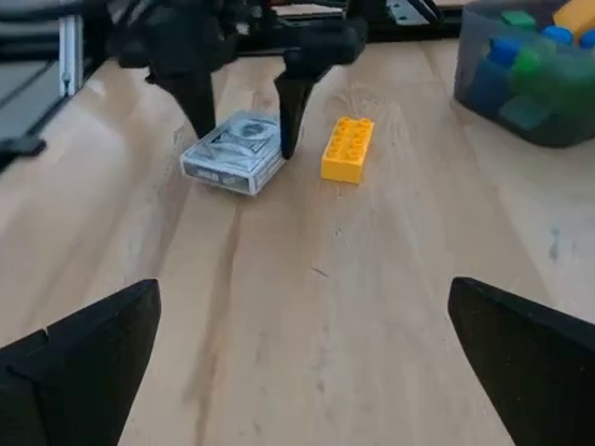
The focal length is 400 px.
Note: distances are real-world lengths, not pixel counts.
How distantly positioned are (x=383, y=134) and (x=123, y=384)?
13.06 inches

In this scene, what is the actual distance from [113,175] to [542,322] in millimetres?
337

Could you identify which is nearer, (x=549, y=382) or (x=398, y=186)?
(x=549, y=382)

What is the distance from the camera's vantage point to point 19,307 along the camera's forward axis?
0.786 feet

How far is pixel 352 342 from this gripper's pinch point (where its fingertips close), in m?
0.12

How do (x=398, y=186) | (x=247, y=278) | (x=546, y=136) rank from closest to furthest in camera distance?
1. (x=247, y=278)
2. (x=398, y=186)
3. (x=546, y=136)

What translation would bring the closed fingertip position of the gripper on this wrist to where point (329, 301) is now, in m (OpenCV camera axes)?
(0.017, 0.027, 0.131)

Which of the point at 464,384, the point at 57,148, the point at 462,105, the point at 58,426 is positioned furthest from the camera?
the point at 462,105

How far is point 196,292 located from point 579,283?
22.7 cm

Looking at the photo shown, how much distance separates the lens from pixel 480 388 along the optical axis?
0.663 feet

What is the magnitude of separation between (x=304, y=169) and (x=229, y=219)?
0.08 meters

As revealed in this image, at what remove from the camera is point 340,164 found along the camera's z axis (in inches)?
12.27

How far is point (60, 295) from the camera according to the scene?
0.25m

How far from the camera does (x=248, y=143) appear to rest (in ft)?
1.05

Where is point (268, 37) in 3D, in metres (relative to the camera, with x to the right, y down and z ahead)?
(-0.021, -0.128, 0.278)

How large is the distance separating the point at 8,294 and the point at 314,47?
0.830 feet

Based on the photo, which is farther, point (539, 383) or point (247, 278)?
point (247, 278)

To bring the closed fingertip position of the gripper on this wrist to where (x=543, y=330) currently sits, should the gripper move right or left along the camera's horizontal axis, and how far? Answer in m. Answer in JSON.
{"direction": "right", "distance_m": 0.044}

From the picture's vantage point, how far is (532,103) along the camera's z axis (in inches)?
13.30

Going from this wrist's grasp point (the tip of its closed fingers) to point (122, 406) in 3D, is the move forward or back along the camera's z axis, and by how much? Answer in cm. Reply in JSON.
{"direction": "back", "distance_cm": 2.7}

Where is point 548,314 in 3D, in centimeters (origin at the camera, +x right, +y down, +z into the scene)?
(5.1, 1.8, 8.5)

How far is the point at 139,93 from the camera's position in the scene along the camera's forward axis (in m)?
0.46

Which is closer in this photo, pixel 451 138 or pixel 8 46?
pixel 451 138

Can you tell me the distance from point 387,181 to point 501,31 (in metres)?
0.15

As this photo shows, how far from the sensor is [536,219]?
11.27 inches

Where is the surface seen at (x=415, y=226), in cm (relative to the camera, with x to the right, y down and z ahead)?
(8.1, 0.2, 28.5)

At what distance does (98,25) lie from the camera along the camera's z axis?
511 millimetres
